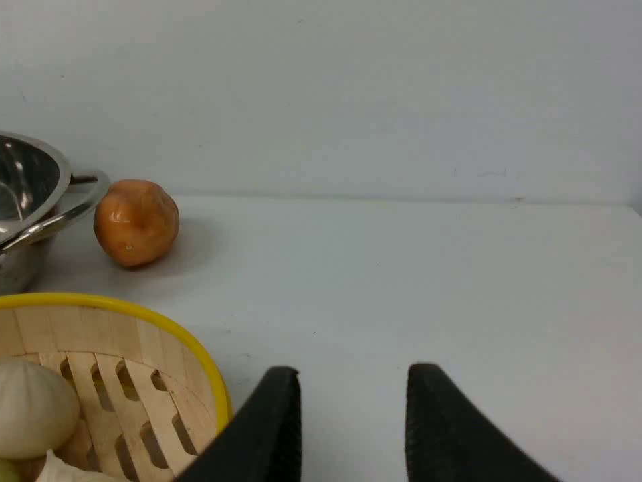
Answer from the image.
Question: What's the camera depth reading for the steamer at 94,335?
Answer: About 353 millimetres.

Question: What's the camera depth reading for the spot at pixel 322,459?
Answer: About 324 millimetres.

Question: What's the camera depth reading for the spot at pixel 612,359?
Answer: About 396 millimetres.

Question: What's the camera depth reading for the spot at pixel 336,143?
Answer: About 570 millimetres.

